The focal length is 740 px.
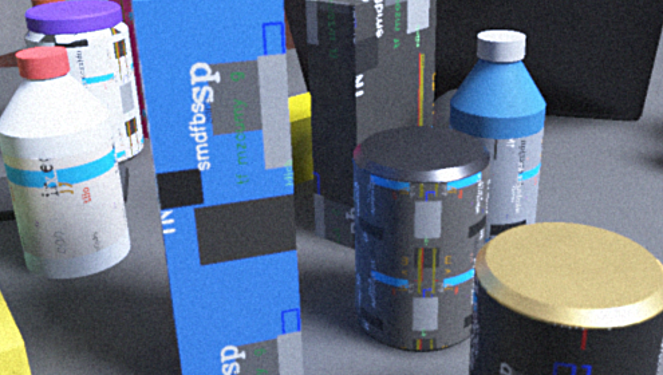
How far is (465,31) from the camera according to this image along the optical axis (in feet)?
2.30

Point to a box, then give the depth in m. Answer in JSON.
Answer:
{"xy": [364, 82], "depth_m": 0.473}

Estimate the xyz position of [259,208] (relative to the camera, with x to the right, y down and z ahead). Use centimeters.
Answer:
(-3.4, 1.0, 34.7)

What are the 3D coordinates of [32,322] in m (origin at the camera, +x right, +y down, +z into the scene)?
(-0.179, 0.081, 0.454)

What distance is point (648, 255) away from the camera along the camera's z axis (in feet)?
0.94

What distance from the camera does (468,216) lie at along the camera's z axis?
0.38m

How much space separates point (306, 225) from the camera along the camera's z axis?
55.6cm

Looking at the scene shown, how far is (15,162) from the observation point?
46.8 centimetres

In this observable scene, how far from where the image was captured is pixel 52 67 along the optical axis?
46.2 centimetres

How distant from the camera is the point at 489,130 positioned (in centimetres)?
46.6

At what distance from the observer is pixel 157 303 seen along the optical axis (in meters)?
0.47

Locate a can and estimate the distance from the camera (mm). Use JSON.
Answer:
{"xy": [418, 235], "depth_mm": 378}
